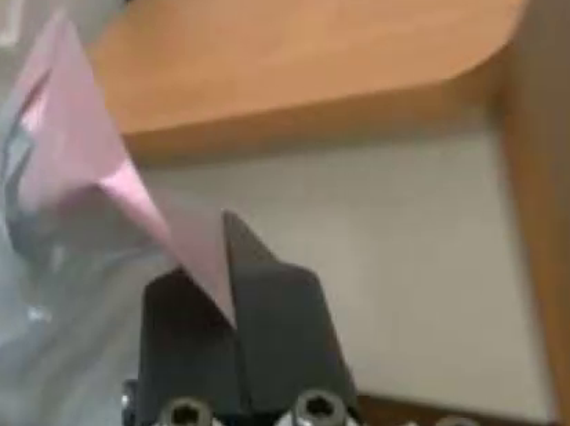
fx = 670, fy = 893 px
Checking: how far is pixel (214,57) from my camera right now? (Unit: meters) 0.420 meters
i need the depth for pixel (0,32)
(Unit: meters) 0.570 meters
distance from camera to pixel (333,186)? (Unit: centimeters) 36.5 centimeters
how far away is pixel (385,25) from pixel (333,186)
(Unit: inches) 2.7 inches
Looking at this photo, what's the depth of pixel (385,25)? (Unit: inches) 13.6 inches
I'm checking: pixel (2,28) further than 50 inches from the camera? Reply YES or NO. NO
